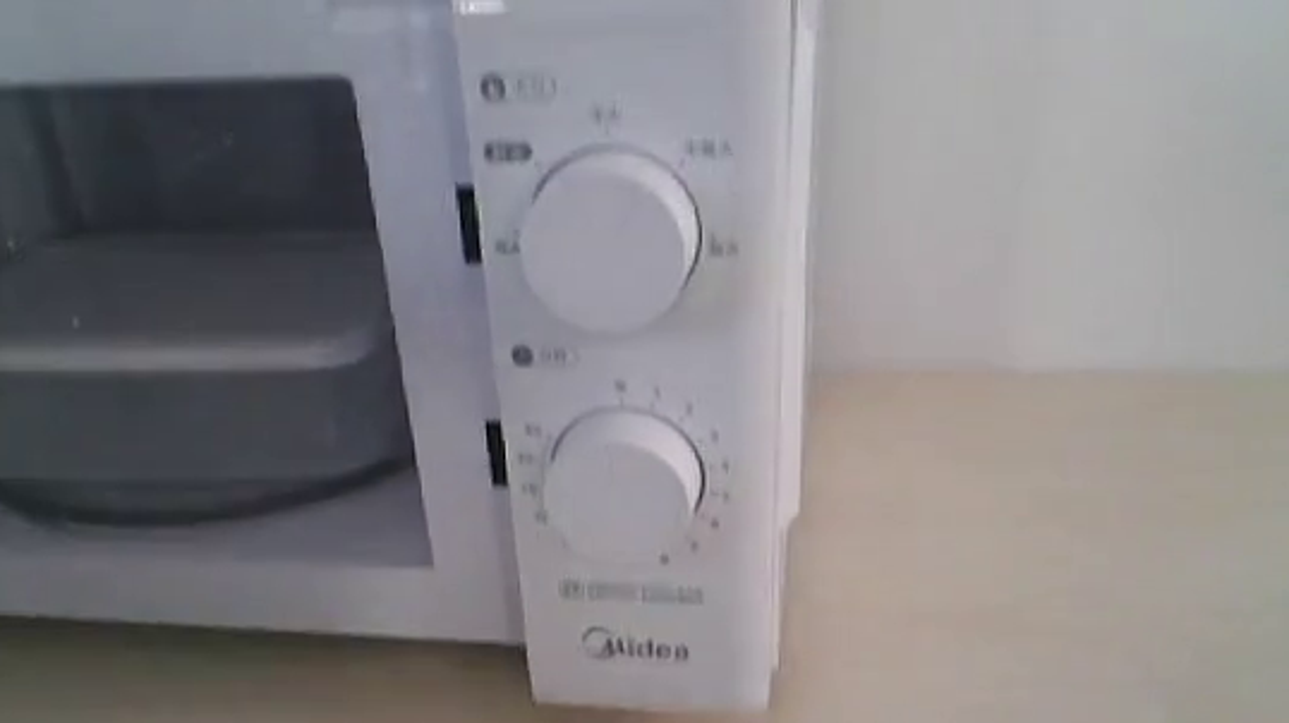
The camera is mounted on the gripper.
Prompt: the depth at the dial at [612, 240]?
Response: about 29.7 cm

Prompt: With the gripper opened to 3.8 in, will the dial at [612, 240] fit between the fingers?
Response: yes

